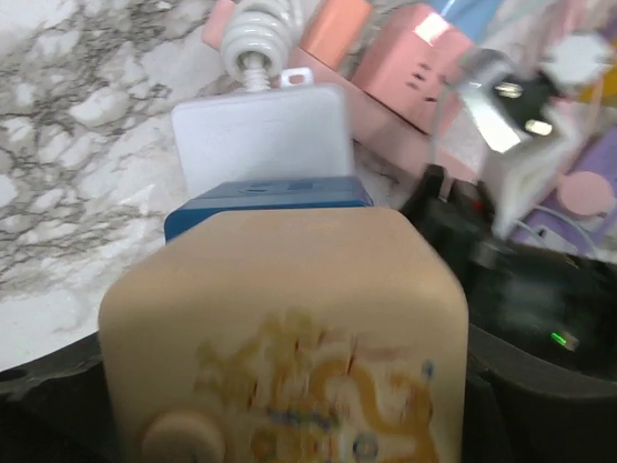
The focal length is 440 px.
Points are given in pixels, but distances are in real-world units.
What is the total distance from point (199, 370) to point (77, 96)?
30.7cm

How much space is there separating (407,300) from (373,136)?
10.71 inches

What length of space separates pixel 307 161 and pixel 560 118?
9.9 centimetres

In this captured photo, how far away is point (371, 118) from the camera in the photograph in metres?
0.310

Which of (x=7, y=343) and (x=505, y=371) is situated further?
(x=7, y=343)

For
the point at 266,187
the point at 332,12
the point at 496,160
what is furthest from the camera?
the point at 332,12

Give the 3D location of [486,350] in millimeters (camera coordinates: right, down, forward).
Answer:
(35, 24, 84)

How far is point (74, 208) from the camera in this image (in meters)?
0.315

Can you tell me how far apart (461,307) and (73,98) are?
0.323m

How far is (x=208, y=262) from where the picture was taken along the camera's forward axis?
0.218 feet

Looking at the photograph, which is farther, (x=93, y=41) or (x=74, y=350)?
(x=93, y=41)

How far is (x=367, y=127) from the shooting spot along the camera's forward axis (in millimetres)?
316

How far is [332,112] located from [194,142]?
0.056 metres

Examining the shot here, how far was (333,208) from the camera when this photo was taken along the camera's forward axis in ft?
0.383

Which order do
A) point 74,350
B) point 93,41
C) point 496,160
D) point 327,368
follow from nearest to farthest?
point 327,368
point 74,350
point 496,160
point 93,41

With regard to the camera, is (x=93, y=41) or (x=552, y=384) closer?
(x=552, y=384)

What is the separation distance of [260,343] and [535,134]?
154mm

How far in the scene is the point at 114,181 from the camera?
0.317 meters

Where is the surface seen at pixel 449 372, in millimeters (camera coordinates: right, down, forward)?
(21, 21, 62)

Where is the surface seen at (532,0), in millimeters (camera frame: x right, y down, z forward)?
(183, -189, 350)

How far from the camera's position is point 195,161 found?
0.175 meters

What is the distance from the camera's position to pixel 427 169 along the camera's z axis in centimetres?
22.2

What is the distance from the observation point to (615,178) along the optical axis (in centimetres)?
33.9
